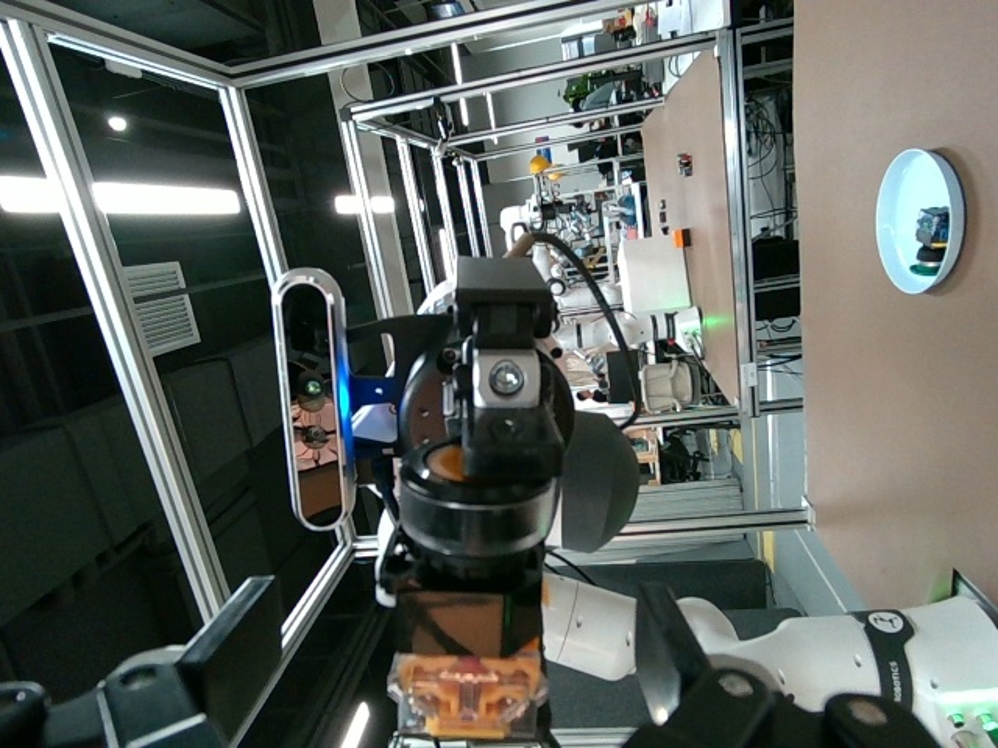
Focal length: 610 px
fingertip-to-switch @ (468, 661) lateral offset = 0.3 cm to the right
